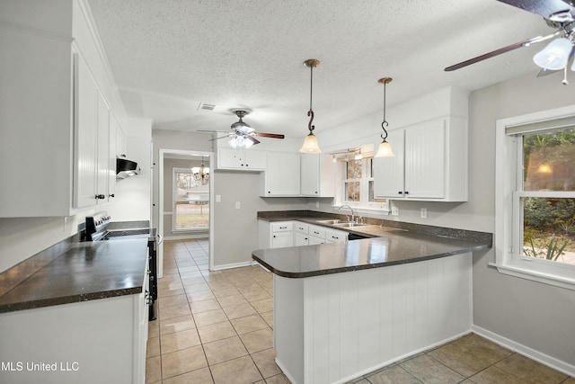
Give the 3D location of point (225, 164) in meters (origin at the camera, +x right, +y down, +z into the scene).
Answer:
(-1.03, -0.46, 4.61)

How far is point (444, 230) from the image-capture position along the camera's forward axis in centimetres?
293

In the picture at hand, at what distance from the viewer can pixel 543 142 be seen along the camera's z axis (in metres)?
2.35

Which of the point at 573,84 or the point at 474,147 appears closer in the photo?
the point at 573,84

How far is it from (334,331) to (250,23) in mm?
2057

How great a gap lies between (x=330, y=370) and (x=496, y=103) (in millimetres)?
2664

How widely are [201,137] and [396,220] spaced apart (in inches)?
130

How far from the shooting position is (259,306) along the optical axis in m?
3.28

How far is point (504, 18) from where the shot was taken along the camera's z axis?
1627 millimetres

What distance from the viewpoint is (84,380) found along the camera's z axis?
127 centimetres

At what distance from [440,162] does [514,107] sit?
72 cm

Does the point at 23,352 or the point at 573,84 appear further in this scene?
the point at 573,84

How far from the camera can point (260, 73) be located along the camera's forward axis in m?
2.38

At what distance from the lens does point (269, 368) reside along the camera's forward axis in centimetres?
213

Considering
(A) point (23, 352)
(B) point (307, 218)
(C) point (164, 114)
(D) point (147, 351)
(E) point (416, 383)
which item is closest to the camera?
(A) point (23, 352)

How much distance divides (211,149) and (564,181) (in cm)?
432

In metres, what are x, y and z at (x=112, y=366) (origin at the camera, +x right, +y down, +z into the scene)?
(-0.82, 0.82, 1.31)

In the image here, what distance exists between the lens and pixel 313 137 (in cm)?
233

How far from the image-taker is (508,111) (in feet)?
8.04

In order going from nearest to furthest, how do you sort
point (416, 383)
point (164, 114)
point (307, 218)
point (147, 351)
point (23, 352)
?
point (23, 352) → point (416, 383) → point (147, 351) → point (164, 114) → point (307, 218)

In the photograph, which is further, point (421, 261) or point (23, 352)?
point (421, 261)

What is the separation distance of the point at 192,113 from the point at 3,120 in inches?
95.9

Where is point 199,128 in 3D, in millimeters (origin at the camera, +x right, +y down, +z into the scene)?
(-1386, -999, 4355)
